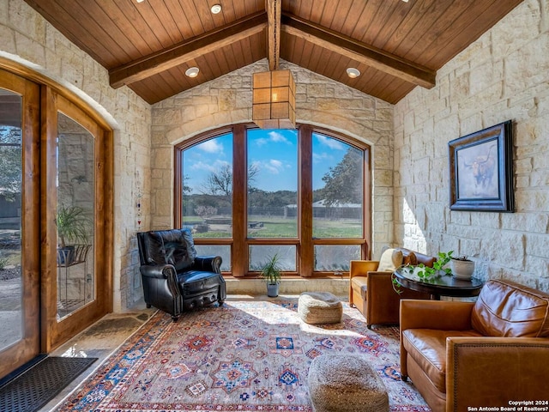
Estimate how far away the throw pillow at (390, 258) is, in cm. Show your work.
Edge pixels: (379, 260), (403, 260)
Actual size ≈ 29.8 cm
Apparent size = 403 - 379 = 24 px
Focal length ≈ 280 px
Distance = focal length · actual size / apparent size = 280 · 29.8 / 24 = 347.7 cm
